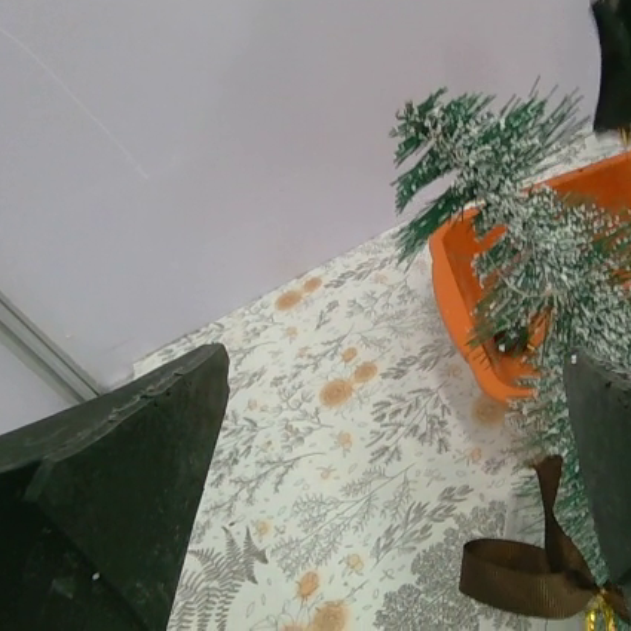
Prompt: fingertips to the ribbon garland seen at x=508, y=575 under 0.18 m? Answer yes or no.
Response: yes

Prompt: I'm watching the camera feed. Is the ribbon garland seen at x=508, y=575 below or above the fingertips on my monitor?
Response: below

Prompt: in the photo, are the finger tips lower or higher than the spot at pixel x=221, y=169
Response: lower

